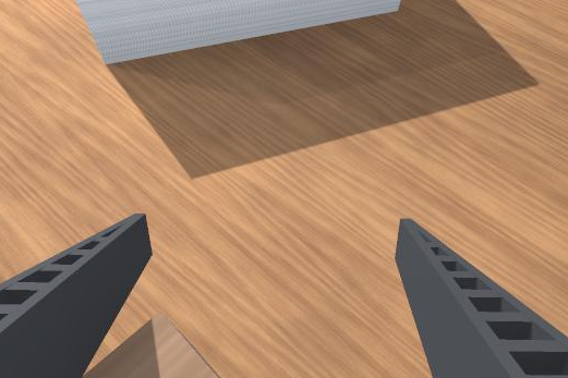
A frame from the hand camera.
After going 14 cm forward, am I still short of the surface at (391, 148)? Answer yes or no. No
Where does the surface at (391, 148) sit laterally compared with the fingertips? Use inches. 2.3 in to the right
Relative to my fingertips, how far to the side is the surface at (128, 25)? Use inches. 3.5 in to the left
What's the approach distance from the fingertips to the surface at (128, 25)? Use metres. 0.121 m
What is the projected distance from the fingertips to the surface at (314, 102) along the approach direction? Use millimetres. 113 mm
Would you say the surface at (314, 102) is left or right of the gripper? Right
